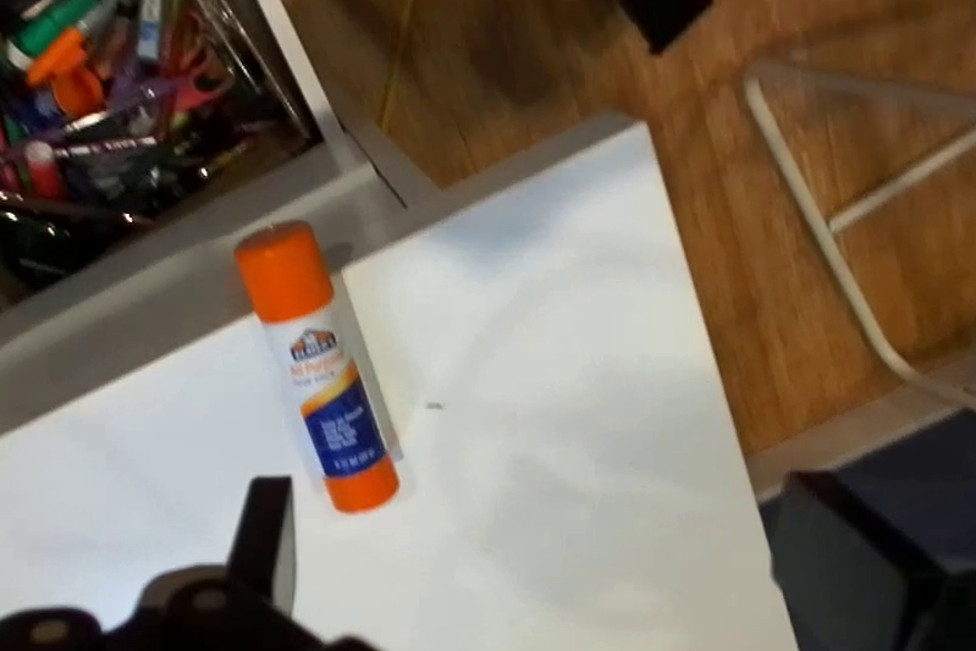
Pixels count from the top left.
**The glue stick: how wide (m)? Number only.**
0.024

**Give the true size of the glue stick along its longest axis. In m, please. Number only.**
0.105

